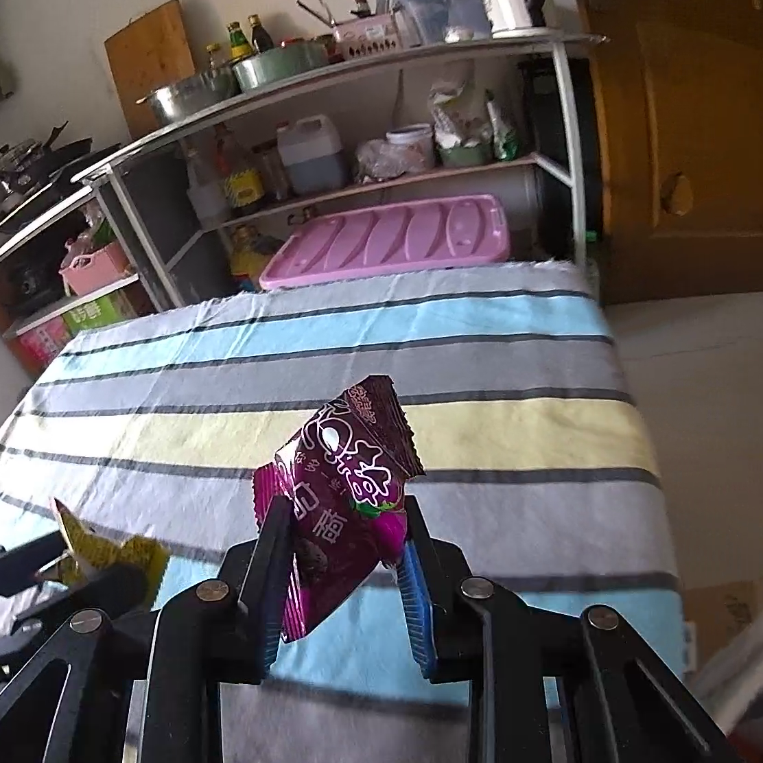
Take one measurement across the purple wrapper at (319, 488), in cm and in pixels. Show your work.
True size ≈ 4.3 cm
Edges: (285, 444), (379, 565)
Size in the image = √((379 − 285)² + (565 − 444)²) = 153 px
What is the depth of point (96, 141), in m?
1.040
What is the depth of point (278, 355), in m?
0.300
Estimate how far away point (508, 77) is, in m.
0.846
